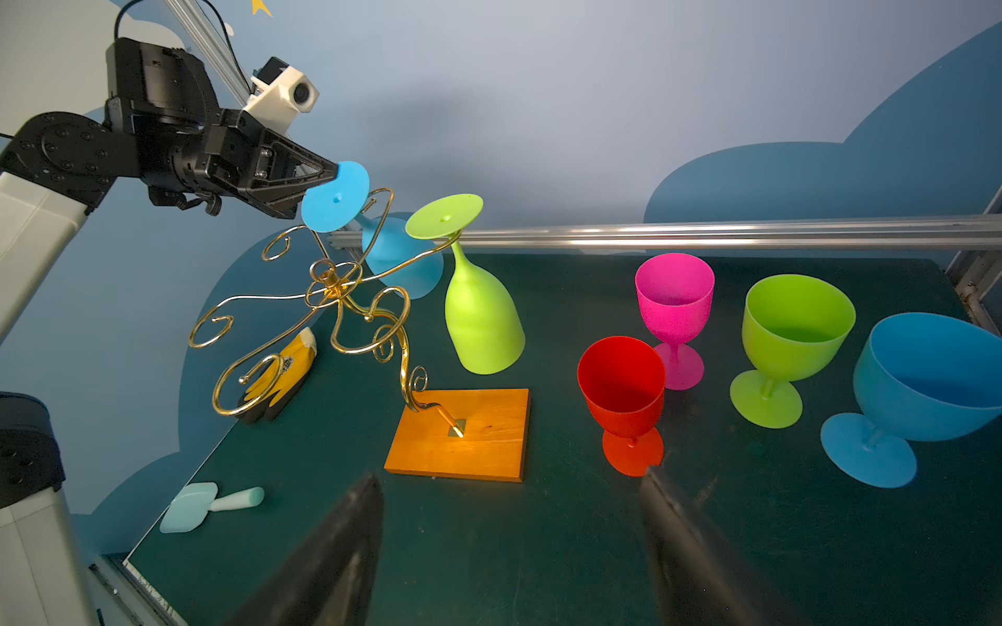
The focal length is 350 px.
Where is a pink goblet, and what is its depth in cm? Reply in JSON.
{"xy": [673, 277], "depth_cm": 44.9}
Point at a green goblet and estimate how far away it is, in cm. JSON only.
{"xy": [798, 324], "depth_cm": 37.8}
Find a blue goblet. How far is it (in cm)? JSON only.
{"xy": [920, 348], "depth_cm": 31.2}
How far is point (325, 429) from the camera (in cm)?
63.9
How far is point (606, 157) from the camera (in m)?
0.590
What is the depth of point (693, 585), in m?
0.065
